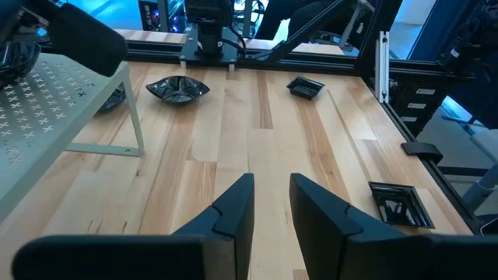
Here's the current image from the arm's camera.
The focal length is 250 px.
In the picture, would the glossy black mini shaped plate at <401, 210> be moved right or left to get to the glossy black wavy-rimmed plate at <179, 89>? left
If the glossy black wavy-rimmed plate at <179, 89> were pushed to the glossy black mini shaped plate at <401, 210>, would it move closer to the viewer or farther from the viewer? closer
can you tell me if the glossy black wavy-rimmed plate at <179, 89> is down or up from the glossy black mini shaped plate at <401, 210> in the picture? up
